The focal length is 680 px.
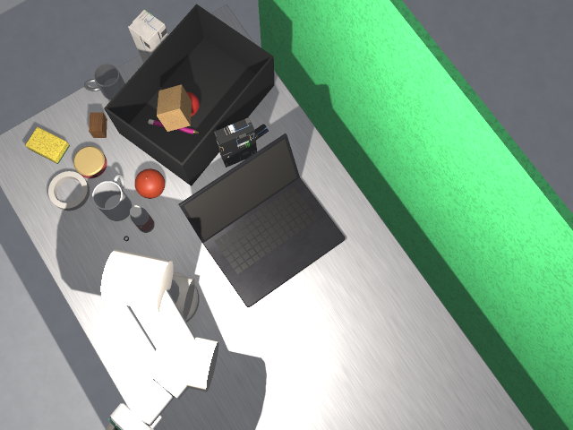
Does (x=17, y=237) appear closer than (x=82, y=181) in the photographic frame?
No

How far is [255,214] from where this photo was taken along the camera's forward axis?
1843 millimetres

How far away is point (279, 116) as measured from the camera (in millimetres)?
1932

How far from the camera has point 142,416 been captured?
139.0 cm

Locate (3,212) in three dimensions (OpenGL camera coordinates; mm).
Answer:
(-1138, 9, -2739)

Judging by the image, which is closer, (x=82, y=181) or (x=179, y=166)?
(x=179, y=166)

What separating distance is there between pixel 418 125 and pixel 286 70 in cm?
82.6

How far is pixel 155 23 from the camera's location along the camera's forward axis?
1.765m

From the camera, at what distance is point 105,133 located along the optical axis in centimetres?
190.2

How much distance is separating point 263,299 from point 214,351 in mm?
380

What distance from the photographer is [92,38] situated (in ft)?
9.657

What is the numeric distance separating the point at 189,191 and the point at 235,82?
346mm

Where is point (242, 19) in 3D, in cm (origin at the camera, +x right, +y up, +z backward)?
(-19.3, 85.1, -296.9)

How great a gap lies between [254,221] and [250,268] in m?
0.128

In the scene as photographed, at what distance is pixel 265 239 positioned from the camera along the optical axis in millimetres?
1825

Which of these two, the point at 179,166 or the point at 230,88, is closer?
the point at 179,166

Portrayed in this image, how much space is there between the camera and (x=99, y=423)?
2528mm

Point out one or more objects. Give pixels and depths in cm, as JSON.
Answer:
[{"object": "bottle", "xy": [141, 219], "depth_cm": 173.8}, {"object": "sponge", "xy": [47, 145], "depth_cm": 187.3}]
